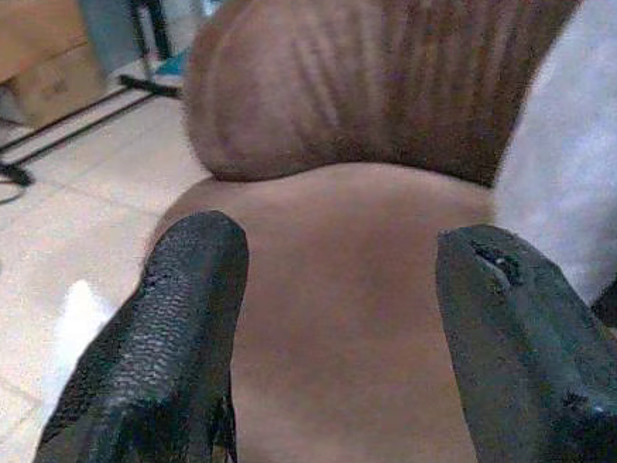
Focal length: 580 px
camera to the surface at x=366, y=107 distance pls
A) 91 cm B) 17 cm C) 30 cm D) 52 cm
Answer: A
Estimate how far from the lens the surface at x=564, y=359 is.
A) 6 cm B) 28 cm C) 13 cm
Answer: A
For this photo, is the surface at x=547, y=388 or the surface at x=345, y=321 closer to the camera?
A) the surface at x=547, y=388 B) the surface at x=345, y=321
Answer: A
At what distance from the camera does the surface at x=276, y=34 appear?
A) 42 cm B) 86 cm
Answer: B
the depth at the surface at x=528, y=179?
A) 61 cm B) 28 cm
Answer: A
